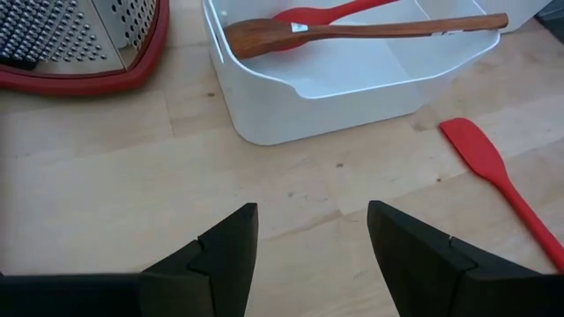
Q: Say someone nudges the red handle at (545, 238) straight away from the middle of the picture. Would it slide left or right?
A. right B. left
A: A
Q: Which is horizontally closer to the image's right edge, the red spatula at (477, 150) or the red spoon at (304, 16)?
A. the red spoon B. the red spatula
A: B
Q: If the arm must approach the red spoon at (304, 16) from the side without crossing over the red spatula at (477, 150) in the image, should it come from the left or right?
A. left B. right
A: A
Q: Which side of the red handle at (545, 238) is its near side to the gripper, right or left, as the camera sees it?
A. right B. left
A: B
